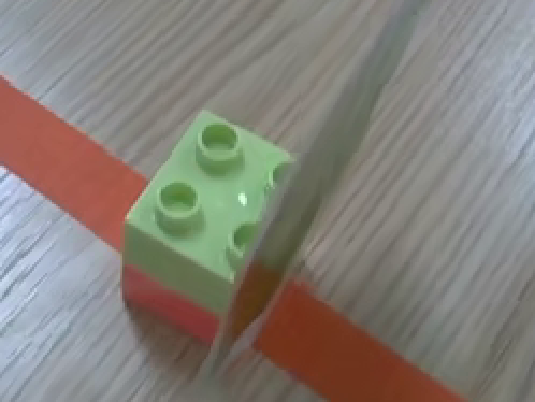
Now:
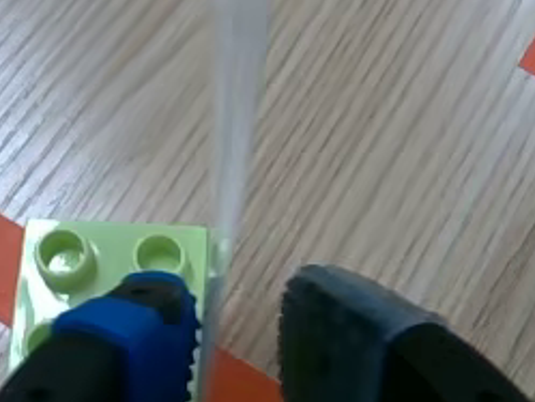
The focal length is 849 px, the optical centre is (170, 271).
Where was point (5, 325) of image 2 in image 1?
[117, 251]
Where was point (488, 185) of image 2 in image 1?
out of view
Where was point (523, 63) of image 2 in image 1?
out of view
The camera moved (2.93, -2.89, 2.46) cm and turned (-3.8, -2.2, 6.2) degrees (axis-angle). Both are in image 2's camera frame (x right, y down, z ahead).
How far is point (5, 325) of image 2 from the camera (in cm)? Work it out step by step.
In image 1: (117, 251)
Lens distortion: small
Without the rotation = (117, 251) rotated by (3.8, 2.2, -6.2) degrees = (145, 199)
Shift in x = 145 − 5 = 140 px
Pixels from centre = 145 − 170 = -25 px
Depth = (focal length × move right − pixels from centre × move ahead) / shift = (849 × 2.93 − (-25) × 2.46) / 140 = (2487.57 − (-61.5)) / 140 = 2549.07 / 140 = 18.2 cm
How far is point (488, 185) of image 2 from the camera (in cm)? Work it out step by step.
In image 1: out of view, so can't triangulate
Depth ≈ 18.8 cm
